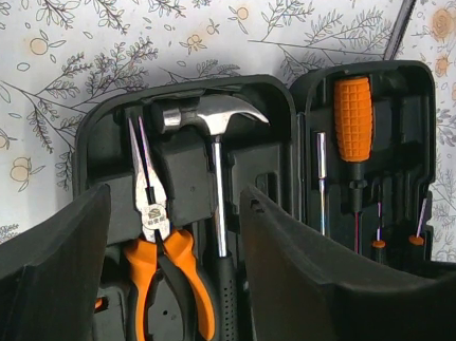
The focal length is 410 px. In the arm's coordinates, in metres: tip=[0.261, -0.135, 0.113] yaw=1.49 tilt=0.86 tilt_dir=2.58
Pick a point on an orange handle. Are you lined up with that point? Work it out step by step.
Orange handle: at (179, 242)
Where the gripper would land if lowered vertically: (96, 154)
Error right in the picture ≈ 0.042 m
Error up in the picture ≈ -0.054 m
Picture right, in the arm's axes = (cos(yaw), sin(yaw)) = (cos(1.49), sin(1.49)) = (0.081, 0.997)
Picture up, in the arm's axes = (-sin(yaw), cos(yaw)) = (-0.997, 0.081)
Move = error right × picture right + error up × picture up = 0.042 × (0.081, 0.997) + (-0.054) × (-0.997, 0.081) = (0.057, 0.037) m
Goal = tip + move = (0.261, -0.135) + (0.057, 0.037) = (0.318, -0.098) m
Distance to move = √(0.057² + 0.037²) = 0.068 m
Lined up (within 0.02 m)? 0.068 ≥ 0.02, so no
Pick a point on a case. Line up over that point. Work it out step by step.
Case: at (271, 157)
Where the gripper would land if lowered vertically: (96, 154)
Error right in the picture ≈ 0.110 m
Error up in the picture ≈ -0.008 m
Picture right, in the arm's axes = (cos(yaw), sin(yaw)) = (cos(1.49), sin(1.49)) = (0.081, 0.997)
Picture up, in the arm's axes = (-sin(yaw), cos(yaw)) = (-0.997, 0.081)
Move = error right × picture right + error up × picture up = 0.110 × (0.081, 0.997) + (-0.008) × (-0.997, 0.081) = (0.017, 0.109) m
Goal = tip + move = (0.261, -0.135) + (0.017, 0.109) = (0.278, -0.026) m
Distance to move = √(0.017² + 0.109²) = 0.110 m
Lined up already (within 0.02 m)? 0.110 ≥ 0.02, so no
